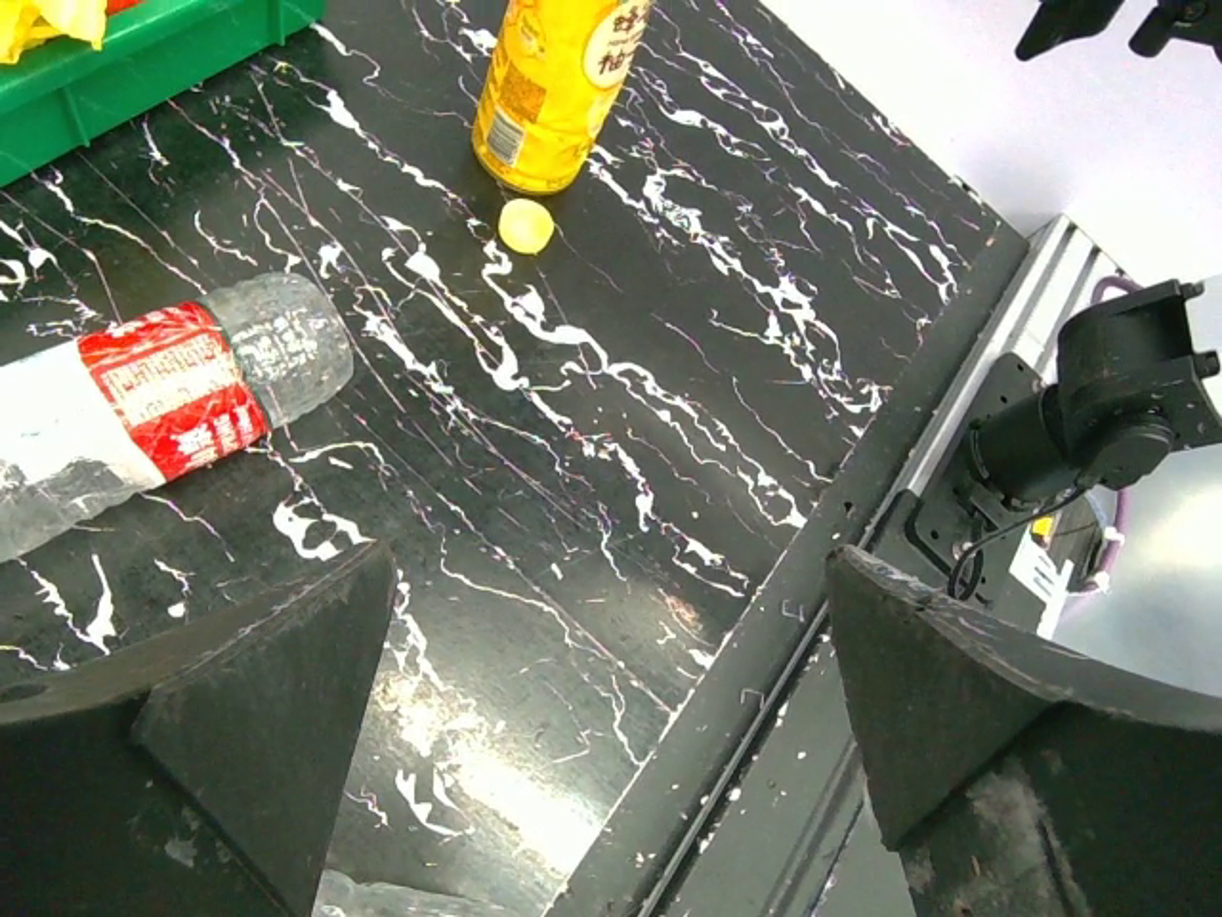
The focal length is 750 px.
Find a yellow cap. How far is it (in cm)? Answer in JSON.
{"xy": [527, 228], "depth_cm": 42.6}
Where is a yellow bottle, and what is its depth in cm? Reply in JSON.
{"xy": [562, 56], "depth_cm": 36.6}
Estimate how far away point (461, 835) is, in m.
0.307
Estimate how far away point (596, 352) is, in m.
0.425
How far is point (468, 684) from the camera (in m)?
0.331
